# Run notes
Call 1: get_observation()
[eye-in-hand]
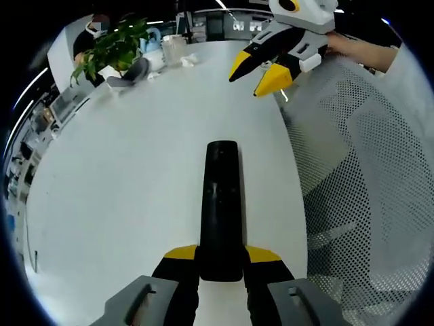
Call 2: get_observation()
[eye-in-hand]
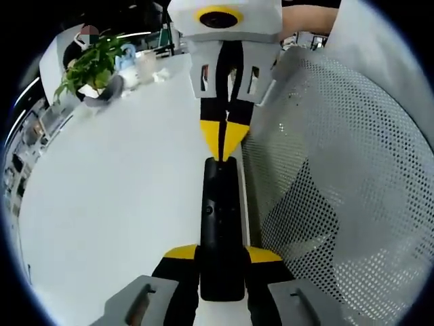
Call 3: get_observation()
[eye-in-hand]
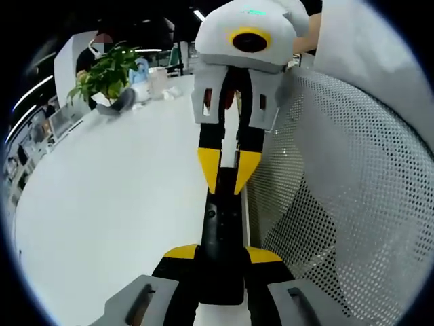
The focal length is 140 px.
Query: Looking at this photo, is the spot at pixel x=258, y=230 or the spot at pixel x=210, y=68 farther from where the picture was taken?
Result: spot at pixel x=258, y=230
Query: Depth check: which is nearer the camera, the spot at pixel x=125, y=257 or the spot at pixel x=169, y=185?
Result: spot at pixel x=125, y=257
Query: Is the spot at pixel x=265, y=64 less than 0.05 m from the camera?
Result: Nope
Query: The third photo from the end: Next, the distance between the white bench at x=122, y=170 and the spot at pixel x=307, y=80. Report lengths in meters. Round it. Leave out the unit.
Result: 0.33
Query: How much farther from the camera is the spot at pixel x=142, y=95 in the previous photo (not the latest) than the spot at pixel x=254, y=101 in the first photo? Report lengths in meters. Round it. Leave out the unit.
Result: 0.09
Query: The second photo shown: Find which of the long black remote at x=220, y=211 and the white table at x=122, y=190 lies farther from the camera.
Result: white table
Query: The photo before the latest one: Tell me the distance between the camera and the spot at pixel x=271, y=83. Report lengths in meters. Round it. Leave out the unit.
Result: 0.10
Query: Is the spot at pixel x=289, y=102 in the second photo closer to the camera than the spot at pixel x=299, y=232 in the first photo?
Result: Nope
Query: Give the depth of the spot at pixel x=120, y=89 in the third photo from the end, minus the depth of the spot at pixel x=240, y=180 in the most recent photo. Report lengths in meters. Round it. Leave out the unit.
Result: 0.20
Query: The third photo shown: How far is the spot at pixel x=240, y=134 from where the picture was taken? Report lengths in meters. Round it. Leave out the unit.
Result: 0.12
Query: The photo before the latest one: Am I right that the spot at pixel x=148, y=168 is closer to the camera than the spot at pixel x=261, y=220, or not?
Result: Nope
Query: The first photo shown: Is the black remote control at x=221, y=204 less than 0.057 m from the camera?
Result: Nope
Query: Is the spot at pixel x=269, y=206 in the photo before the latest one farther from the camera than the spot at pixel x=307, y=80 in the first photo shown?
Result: Nope
